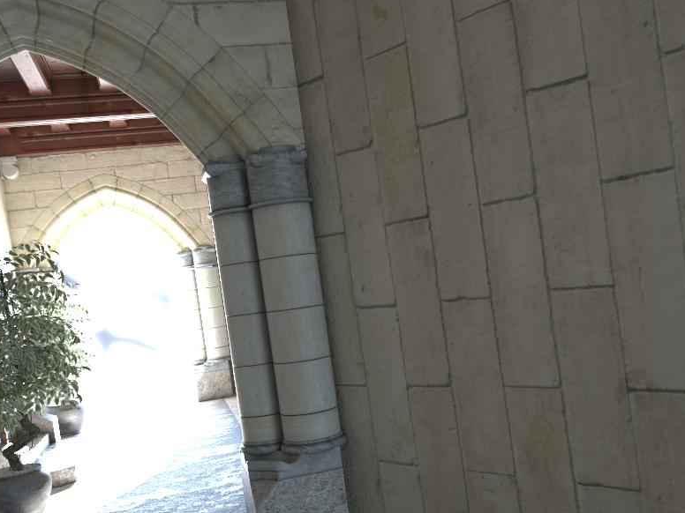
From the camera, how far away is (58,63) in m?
6.99

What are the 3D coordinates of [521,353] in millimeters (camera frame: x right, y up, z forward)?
(647, -353, 2787)

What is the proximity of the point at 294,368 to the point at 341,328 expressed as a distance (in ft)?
0.93

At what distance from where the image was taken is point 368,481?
3.46m

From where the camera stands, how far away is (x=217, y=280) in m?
9.14

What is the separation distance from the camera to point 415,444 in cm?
322

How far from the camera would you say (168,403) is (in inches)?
364

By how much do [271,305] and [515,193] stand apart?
1.23 m

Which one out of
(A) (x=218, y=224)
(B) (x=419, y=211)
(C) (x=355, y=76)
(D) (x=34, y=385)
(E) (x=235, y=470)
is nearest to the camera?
(B) (x=419, y=211)

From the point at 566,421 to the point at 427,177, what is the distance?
107 cm

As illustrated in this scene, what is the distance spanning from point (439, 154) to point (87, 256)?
334 inches

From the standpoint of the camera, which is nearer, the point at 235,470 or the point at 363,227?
the point at 363,227

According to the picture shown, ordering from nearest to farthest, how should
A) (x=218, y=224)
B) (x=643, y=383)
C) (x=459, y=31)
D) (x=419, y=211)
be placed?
(x=643, y=383) < (x=459, y=31) < (x=419, y=211) < (x=218, y=224)

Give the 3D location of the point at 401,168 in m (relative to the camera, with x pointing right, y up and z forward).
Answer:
(0.24, 0.35, 3.16)

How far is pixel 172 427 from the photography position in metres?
7.33

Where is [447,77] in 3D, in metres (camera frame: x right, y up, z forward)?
(0.39, 0.67, 2.96)

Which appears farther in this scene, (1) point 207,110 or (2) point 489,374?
(1) point 207,110

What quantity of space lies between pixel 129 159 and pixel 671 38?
24.5 feet

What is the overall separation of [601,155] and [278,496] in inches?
76.7

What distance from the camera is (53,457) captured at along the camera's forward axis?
19.6 ft

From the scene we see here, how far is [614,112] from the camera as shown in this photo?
2460 millimetres

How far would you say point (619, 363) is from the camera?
250 cm

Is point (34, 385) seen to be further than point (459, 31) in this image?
Yes
